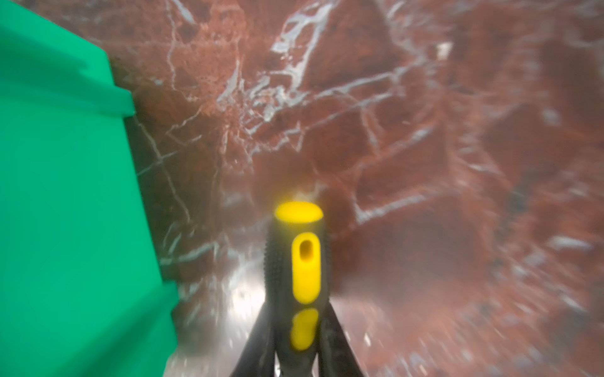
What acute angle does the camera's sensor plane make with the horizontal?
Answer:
9 degrees
